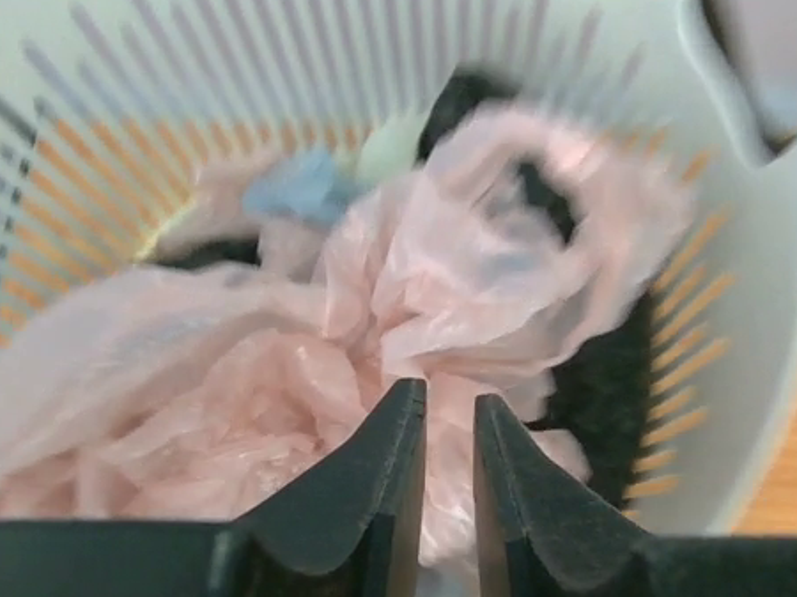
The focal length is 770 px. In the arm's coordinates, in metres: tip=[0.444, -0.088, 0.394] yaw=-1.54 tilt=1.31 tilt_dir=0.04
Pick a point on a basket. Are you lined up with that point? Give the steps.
Basket: pixel (80, 32)
Spot straight below the gripper: (467, 581)
Gap right in the picture ≈ -0.176 m
Gap up in the picture ≈ 0.208 m
Picture right, in the arm's axes = (cos(yaw), sin(yaw)) = (cos(-1.54), sin(-1.54)) = (0.031, -1.000)
Picture up, in the arm's axes = (-sin(yaw), cos(yaw)) = (1.000, 0.031)
Move = gap right · picture right + gap up · picture up = -0.176 · (0.031, -1.000) + 0.208 · (1.000, 0.031) = (0.203, 0.182) m
New position = tip + move = (0.444, -0.088) + (0.203, 0.182) = (0.647, 0.094) m
Distance to move = √(0.203² + 0.182²) = 0.273 m
Lined up (within 0.02 m)? 0.273 ≥ 0.02, so no
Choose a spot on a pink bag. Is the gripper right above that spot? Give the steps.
Pink bag: pixel (185, 383)
Spot straight below the gripper: (467, 581)
Gap right in the picture ≈ -0.087 m
Gap up in the picture ≈ 0.033 m
Picture right, in the arm's axes = (cos(yaw), sin(yaw)) = (cos(-1.54), sin(-1.54)) = (0.031, -1.000)
Picture up, in the arm's axes = (-sin(yaw), cos(yaw)) = (1.000, 0.031)
Move = gap right · picture right + gap up · picture up = -0.087 · (0.031, -1.000) + 0.033 · (1.000, 0.031) = (0.030, 0.088) m
New position = tip + move = (0.444, -0.088) + (0.030, 0.088) = (0.474, 0.000) m
Distance to move = √(0.030² + 0.088²) = 0.093 m
Lined up (within 0.02 m)? 0.093 ≥ 0.02, so no
